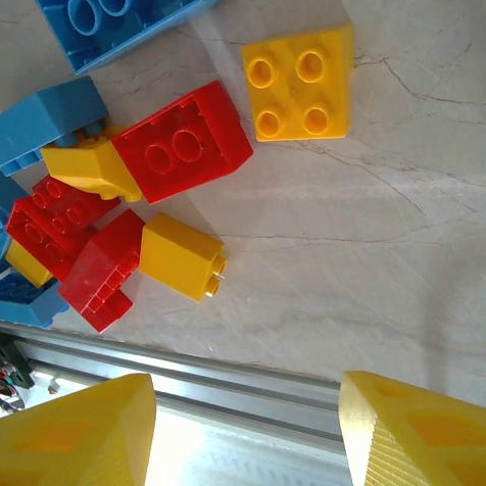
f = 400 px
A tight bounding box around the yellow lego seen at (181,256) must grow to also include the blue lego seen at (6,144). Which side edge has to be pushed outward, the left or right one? left
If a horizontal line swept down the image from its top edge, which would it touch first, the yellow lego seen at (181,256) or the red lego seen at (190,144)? the red lego
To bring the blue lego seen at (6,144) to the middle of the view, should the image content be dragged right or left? right
